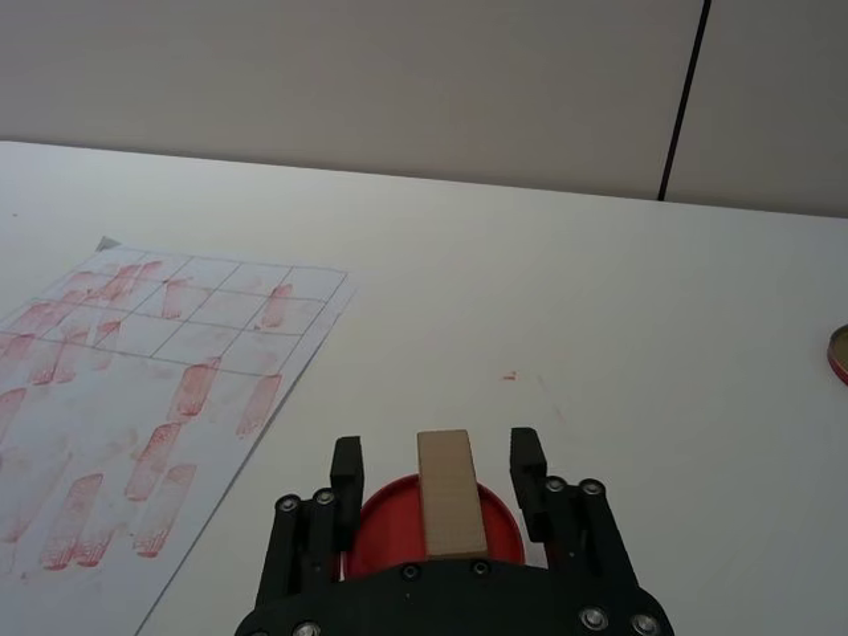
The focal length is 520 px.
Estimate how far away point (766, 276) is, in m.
0.307
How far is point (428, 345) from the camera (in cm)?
28.1
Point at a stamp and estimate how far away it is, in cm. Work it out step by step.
Position in the image: (451, 498)
Opposite edges: (421, 497), (477, 491)
Size in the image = √((477 − 421)² + (497 − 491)²) = 56 px
Physical size ≈ 1.6 cm
Depth = focal length × physical size / size in the image = 520 × 1.6 / 56 = 14.9 cm
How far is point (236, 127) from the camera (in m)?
0.469
